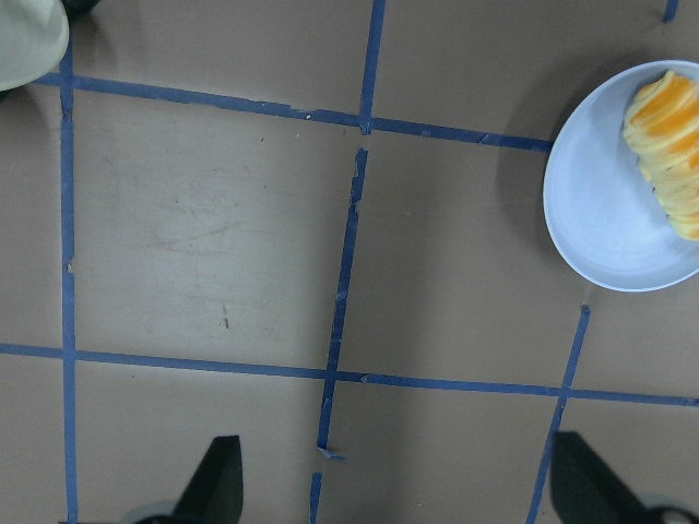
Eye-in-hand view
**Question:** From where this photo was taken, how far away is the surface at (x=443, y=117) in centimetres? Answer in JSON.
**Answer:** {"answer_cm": 43.2}

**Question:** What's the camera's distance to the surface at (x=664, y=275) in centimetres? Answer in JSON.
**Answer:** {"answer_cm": 47.0}

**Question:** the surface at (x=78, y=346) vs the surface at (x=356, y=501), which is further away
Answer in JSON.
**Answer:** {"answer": "surface at (x=356, y=501)"}

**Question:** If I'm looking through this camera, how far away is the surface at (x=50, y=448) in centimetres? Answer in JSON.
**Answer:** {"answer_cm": 48.8}

